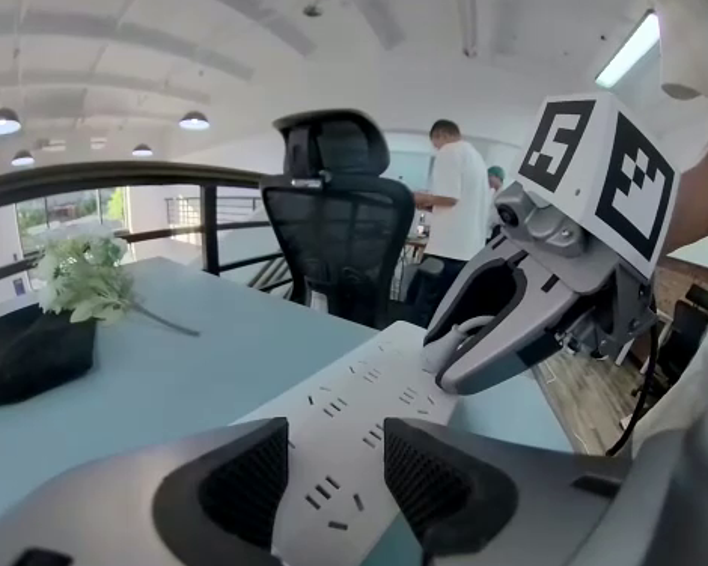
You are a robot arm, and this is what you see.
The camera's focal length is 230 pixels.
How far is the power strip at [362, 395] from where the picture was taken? 13.9 centimeters
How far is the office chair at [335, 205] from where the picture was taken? 59.8 centimeters
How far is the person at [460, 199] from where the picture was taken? 109.0 centimeters
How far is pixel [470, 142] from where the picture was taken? 288.0 centimeters
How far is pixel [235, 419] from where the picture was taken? 12.9 centimeters
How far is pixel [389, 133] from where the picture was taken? 321.3 centimeters
